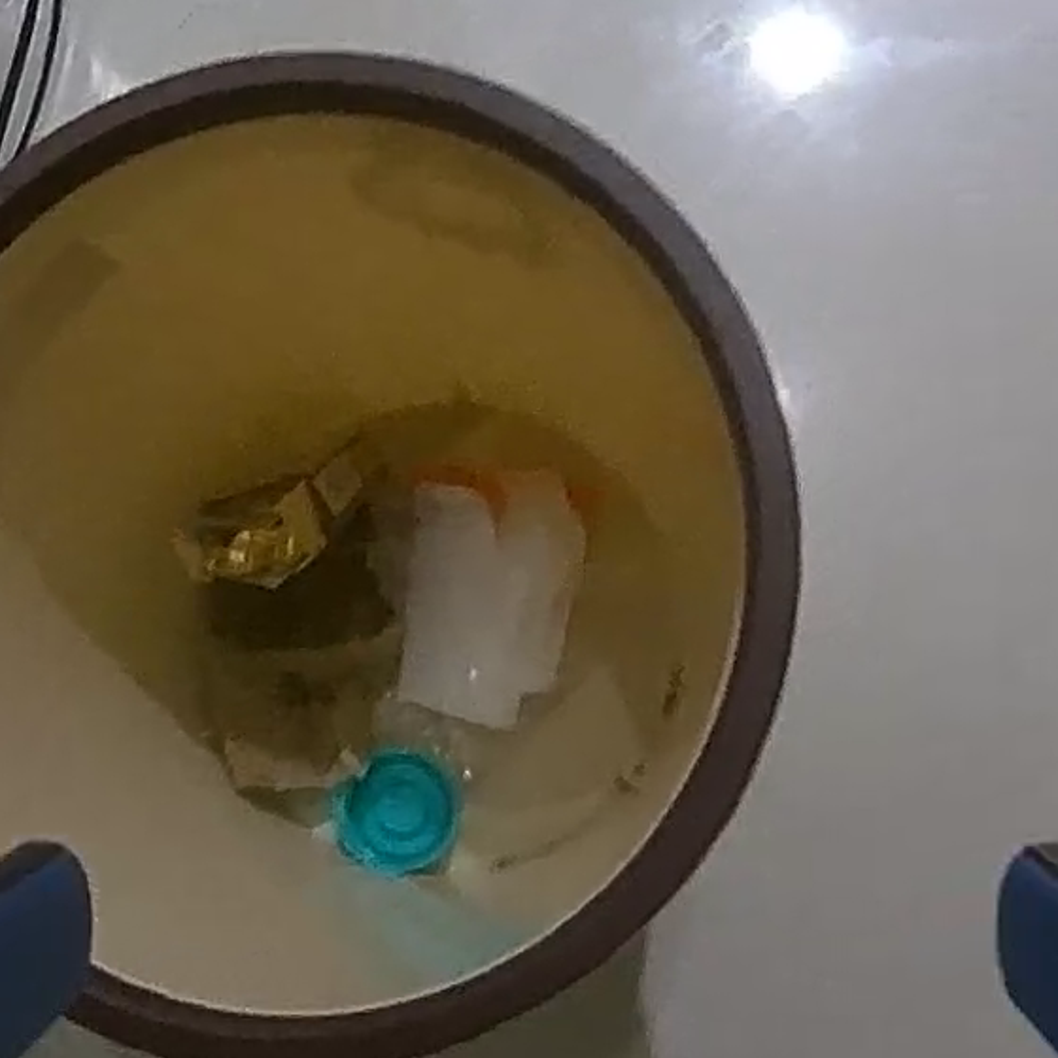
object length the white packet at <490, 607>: 4 in
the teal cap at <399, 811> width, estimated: 2 in
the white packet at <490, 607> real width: 3 in
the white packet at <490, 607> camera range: 21 in
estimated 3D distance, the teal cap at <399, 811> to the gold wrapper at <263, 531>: 5 in
